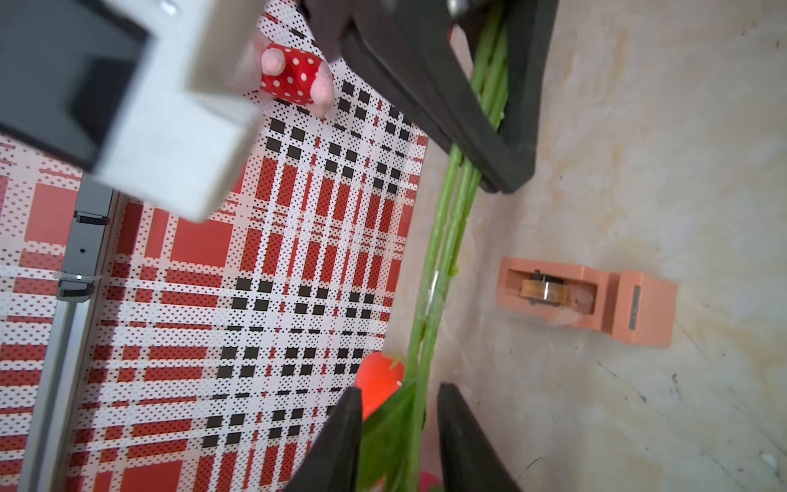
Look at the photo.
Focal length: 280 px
Which way is the tape seen at (587, 304) from the gripper, left or right?
right
Robot, how far forward along the tool axis is the tape seen at (587, 304) from your fingertips in inches? Round it. Number only.
4
